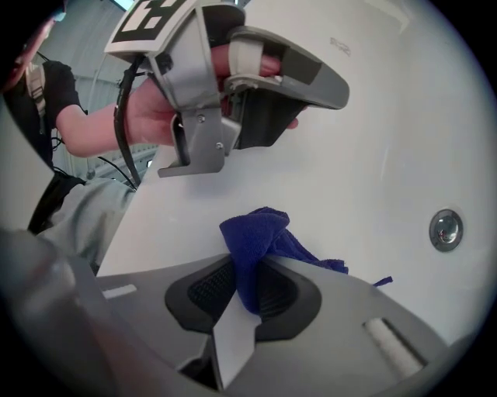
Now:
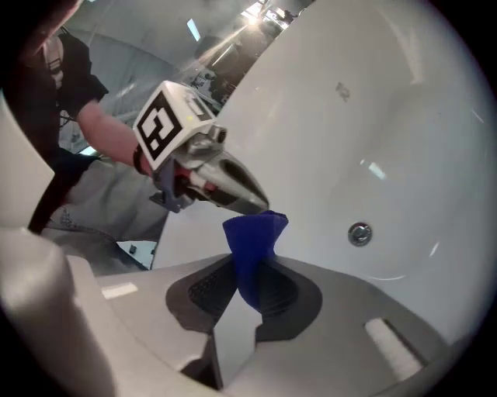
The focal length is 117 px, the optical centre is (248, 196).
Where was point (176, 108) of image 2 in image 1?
moved
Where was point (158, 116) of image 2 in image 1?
moved
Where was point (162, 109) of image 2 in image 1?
moved
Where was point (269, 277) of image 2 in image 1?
on the gripper
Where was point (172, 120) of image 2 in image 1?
moved
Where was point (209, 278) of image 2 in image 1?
on the gripper
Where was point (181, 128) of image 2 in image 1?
moved
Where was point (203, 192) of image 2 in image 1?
moved
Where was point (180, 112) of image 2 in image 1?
moved
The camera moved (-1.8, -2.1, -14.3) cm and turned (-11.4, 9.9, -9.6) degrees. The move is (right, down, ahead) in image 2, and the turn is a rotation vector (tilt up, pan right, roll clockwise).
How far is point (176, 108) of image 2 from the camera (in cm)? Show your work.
Match in image 1: it moved, so can't triangulate
Depth by eye ≈ 8.2 cm
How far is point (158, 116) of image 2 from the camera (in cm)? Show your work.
Match in image 1: it moved, so can't triangulate
Depth by eye ≈ 8.5 cm
